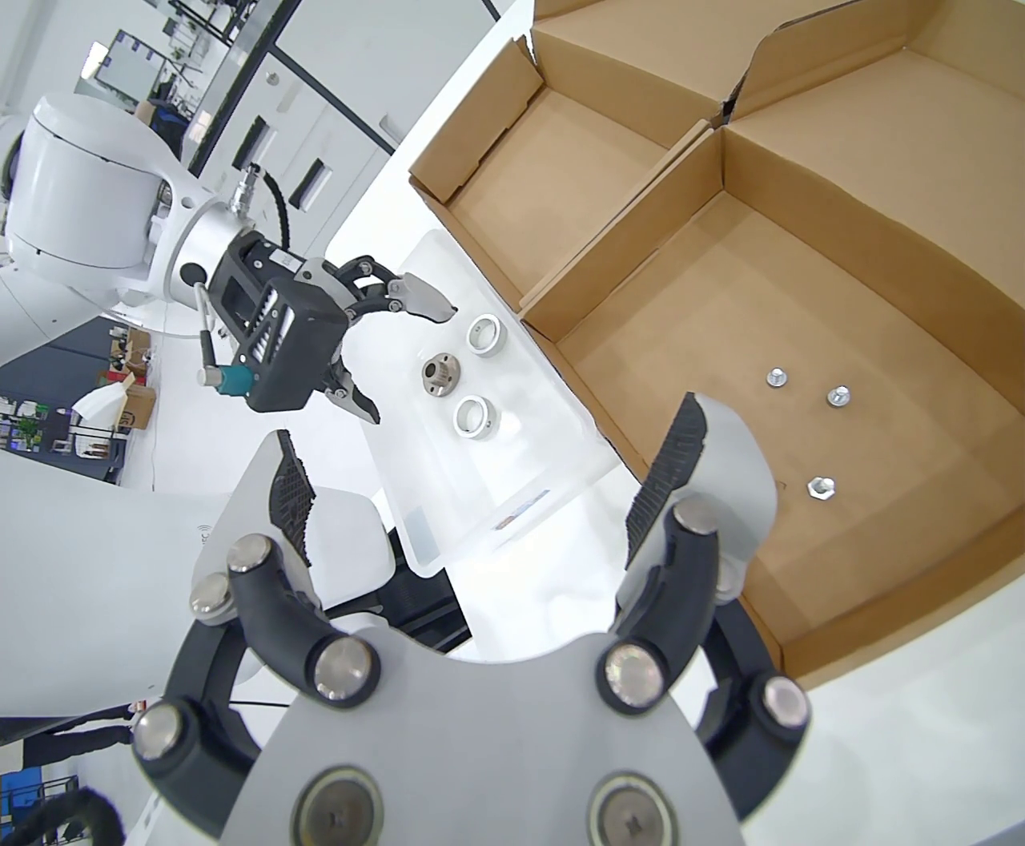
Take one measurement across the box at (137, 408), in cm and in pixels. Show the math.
Real span ~ 42.0 cm
Edge pixels: (133, 428), (143, 386)
Apparent span = sqrt((143 - 133)**2 + (428 - 386)**2) = 43 px
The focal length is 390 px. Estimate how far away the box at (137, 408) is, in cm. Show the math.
Depth = focal length * real span / apparent span = 390 * 42.0 / 43 = 380.9 cm
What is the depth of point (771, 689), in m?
0.058
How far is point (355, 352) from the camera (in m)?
0.470
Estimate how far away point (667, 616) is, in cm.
6.1
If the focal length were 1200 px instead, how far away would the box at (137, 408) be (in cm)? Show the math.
Depth = focal length * real span / apparent span = 1200 * 42.0 / 43 = 1172.1 cm
